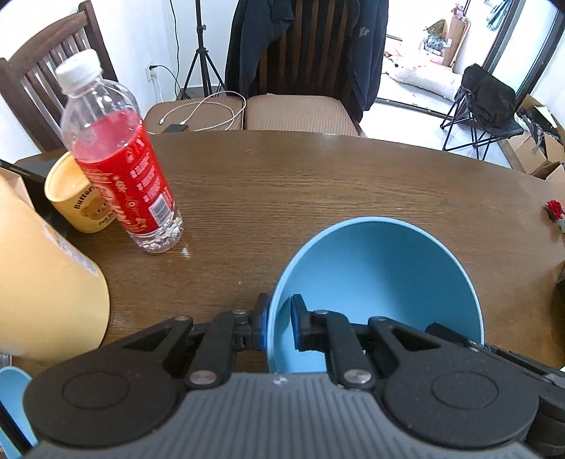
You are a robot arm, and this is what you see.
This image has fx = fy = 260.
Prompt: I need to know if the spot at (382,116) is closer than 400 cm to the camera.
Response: yes

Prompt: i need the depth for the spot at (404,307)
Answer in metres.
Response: Depth: 0.190 m.

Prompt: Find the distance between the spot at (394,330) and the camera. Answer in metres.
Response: Close to 0.086 m.

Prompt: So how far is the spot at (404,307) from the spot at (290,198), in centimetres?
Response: approx 19.5 cm

